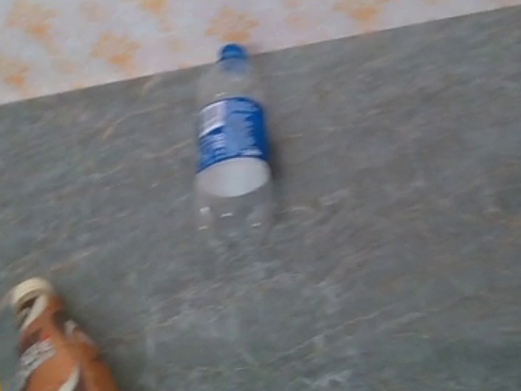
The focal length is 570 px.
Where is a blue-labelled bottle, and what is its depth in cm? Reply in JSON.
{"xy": [233, 190], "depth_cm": 47.1}
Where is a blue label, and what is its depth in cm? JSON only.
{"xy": [230, 128], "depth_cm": 49.6}
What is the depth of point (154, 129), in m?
0.603
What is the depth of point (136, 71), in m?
0.671
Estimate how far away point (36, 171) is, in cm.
60.9
